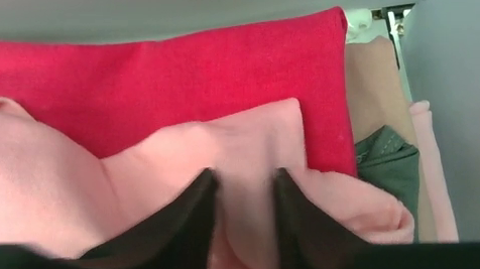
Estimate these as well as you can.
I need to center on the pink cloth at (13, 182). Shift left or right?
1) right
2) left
2
